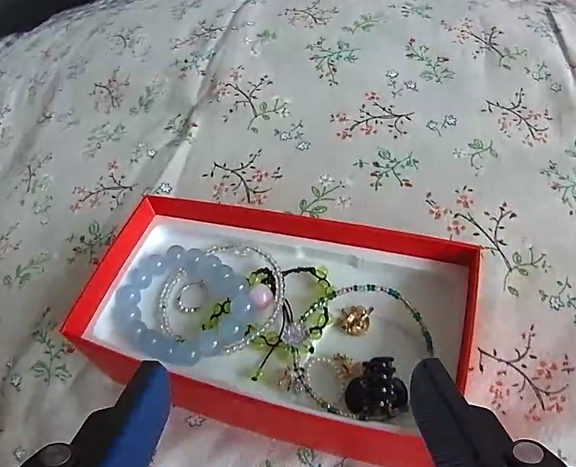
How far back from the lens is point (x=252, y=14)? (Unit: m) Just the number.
0.403
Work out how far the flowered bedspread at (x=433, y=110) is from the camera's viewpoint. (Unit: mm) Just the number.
310
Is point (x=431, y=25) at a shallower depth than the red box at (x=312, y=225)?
no
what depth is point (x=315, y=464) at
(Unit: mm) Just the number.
183
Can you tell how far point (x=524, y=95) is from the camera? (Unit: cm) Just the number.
30.0
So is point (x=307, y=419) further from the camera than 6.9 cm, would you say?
yes
